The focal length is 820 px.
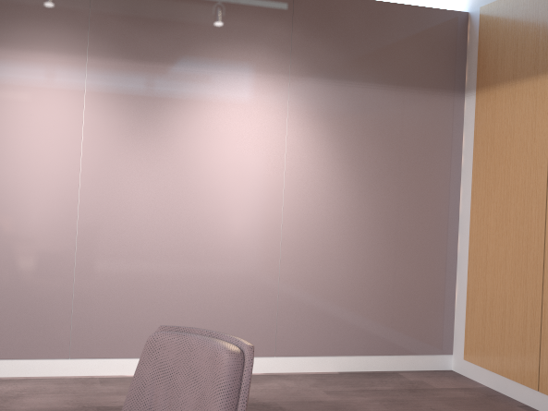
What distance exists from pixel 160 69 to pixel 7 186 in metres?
1.39

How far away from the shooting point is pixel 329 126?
657cm

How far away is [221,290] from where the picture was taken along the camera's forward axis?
20.9ft

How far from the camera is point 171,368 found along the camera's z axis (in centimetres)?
262

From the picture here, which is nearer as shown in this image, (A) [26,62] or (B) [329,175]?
(A) [26,62]

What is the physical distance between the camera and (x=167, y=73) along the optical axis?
20.4 feet

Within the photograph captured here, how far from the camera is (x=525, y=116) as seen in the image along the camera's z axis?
5.95m

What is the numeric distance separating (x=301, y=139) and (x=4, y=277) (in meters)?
2.45

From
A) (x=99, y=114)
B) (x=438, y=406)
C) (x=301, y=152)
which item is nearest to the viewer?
(x=438, y=406)

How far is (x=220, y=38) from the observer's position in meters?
6.32

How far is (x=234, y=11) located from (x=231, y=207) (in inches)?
59.9

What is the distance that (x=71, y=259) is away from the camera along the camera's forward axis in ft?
19.9

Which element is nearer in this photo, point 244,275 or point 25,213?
point 25,213

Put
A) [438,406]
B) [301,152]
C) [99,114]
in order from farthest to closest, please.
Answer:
[301,152], [99,114], [438,406]

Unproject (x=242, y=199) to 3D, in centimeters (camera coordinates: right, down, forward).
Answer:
(-24, -5, 640)

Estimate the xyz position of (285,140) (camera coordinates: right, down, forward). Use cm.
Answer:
(9, -51, 648)

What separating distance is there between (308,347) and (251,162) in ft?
5.08

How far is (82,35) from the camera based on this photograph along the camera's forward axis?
6.05m

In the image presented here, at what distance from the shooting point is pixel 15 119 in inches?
234

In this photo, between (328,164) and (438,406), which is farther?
(328,164)

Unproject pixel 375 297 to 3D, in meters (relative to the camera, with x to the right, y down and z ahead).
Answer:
(0.83, 0.75, 6.71)

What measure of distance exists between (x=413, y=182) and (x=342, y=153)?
67cm

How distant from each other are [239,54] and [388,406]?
2860 millimetres
